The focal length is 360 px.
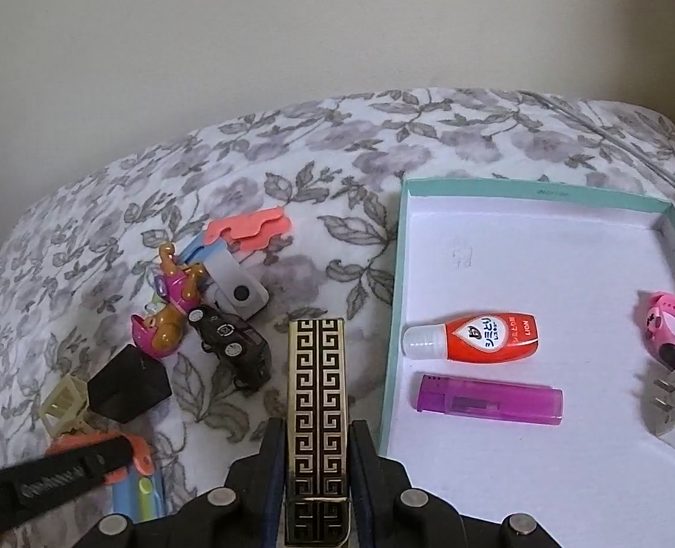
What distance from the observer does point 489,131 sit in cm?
31.8

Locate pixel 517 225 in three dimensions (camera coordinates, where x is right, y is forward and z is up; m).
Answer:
(0.130, 0.237, 0.039)

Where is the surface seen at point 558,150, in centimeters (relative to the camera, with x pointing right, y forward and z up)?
(21.0, 28.4, 12.7)

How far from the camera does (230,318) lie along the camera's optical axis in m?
0.22

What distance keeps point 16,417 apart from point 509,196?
20.03 inches

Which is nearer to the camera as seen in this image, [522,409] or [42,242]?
[522,409]

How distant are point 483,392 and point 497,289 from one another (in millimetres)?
73

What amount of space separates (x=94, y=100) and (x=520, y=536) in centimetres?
71.8

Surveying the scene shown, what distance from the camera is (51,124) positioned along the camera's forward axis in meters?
0.50

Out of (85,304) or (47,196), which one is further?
(47,196)

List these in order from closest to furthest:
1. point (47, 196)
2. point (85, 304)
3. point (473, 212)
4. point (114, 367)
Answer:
point (114, 367), point (473, 212), point (85, 304), point (47, 196)

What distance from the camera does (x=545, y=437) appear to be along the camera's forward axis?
0.15m

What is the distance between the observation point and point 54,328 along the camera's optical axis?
1.015 ft

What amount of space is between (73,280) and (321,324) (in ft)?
1.26

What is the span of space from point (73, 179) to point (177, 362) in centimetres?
64.5

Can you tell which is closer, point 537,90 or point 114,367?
point 114,367

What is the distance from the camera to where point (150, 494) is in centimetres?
15.8

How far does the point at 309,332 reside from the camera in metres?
0.13

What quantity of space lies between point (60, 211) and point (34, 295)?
0.710ft

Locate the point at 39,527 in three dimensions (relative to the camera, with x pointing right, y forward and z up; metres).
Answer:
(-0.257, 0.167, -0.204)

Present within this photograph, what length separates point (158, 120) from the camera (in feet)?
1.63

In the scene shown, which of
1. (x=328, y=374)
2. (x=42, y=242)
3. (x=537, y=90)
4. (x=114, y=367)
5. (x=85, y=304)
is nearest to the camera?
(x=328, y=374)

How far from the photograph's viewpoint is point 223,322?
215mm
